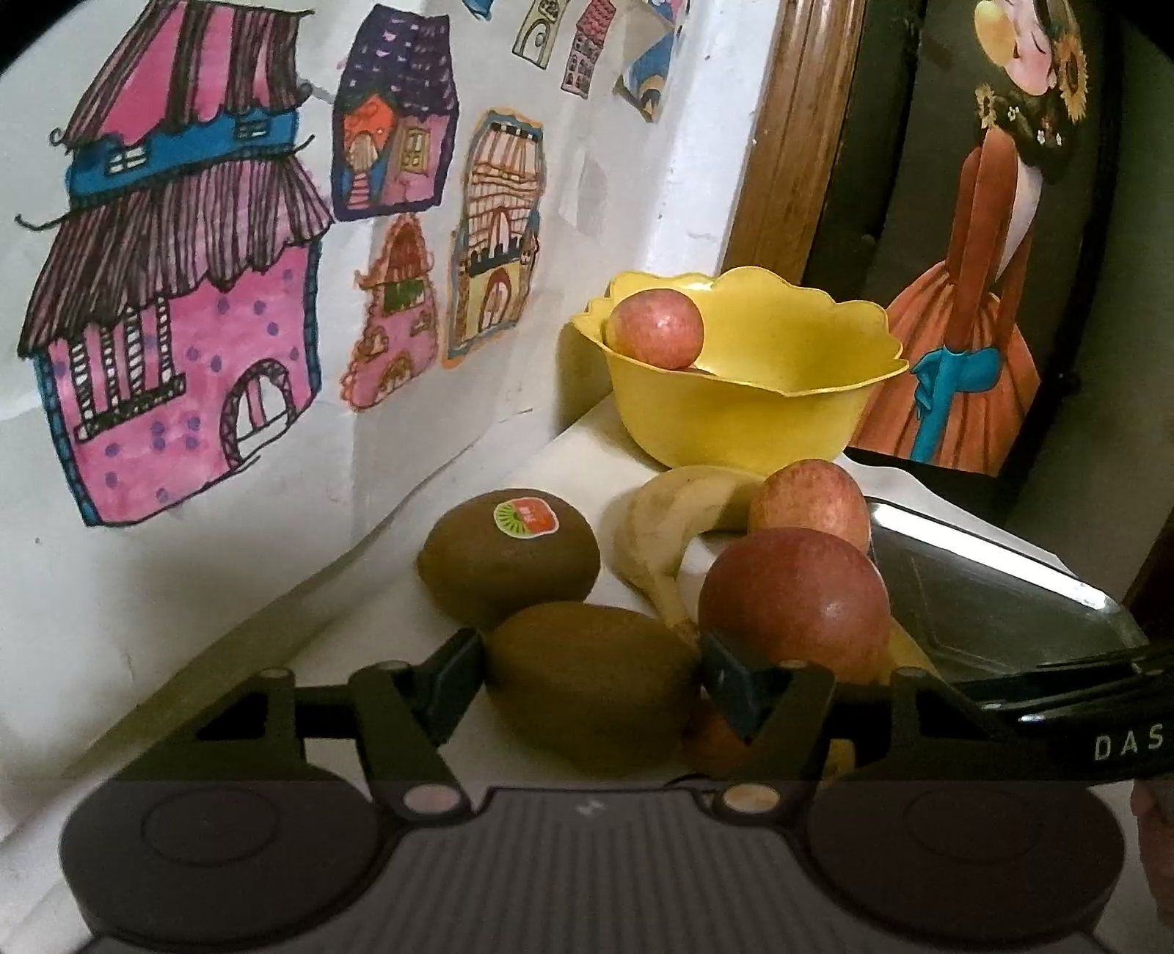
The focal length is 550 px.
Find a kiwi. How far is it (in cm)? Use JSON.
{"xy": [507, 551], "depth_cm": 17.2}
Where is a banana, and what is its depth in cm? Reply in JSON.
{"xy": [679, 505], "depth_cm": 25.7}
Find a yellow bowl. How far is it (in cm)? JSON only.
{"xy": [797, 362], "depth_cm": 40.0}
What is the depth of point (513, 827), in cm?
5.4
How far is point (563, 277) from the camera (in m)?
0.288
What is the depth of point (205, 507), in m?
0.104
